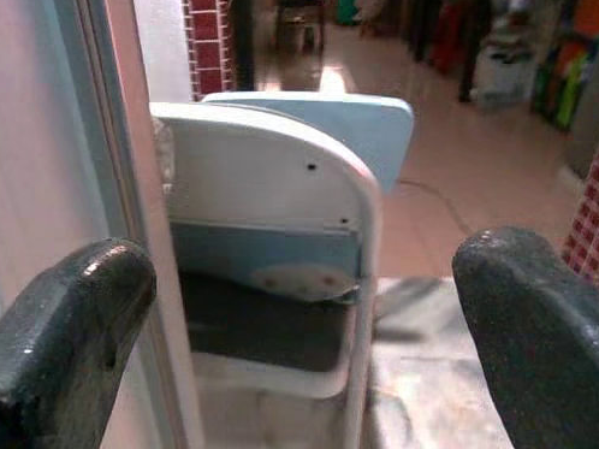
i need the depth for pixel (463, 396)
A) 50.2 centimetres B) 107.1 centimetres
B)
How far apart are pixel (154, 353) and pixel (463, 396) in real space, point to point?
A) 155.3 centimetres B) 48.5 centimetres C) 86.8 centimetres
C)
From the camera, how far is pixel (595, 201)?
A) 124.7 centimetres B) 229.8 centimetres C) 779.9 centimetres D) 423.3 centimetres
A)
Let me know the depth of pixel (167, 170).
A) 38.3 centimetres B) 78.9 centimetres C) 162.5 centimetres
A)
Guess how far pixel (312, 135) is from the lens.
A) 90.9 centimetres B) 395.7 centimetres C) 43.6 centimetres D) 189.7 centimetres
C)
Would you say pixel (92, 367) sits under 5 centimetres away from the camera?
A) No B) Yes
A)
